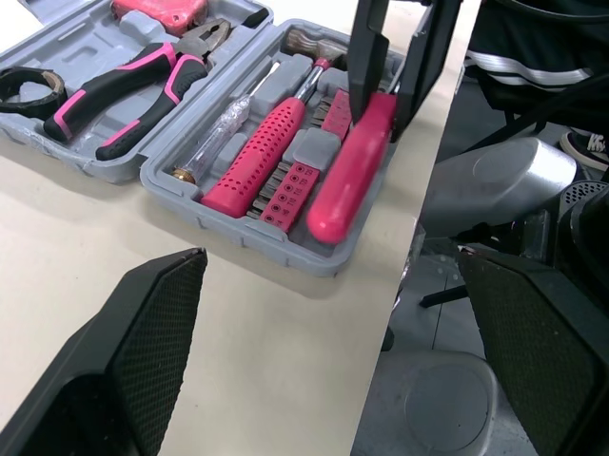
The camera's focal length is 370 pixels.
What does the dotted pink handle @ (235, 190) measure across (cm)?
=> 2.1
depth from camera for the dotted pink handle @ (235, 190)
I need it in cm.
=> 19.8
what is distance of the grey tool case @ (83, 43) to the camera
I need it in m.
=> 0.261
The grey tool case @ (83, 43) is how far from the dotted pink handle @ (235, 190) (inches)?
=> 6.9
